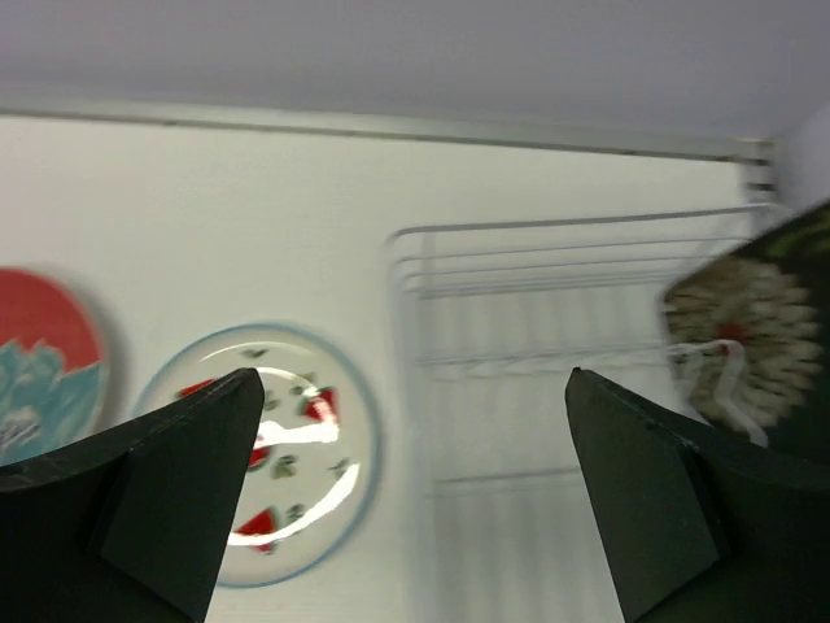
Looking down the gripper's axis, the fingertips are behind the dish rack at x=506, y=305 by 22.7 cm.
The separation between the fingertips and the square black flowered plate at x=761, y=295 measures 32.3 cm.
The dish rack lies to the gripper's right.
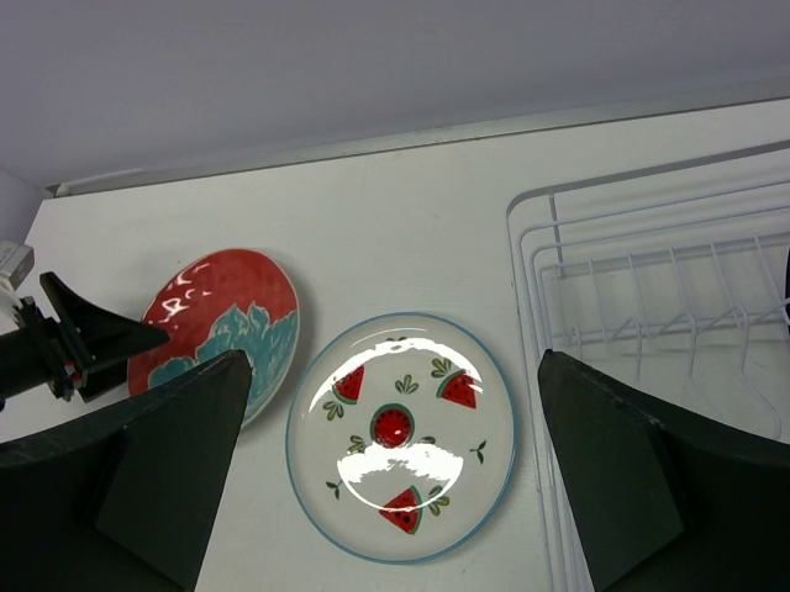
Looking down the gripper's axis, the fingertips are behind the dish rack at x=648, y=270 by 19.7 cm.
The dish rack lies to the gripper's right.
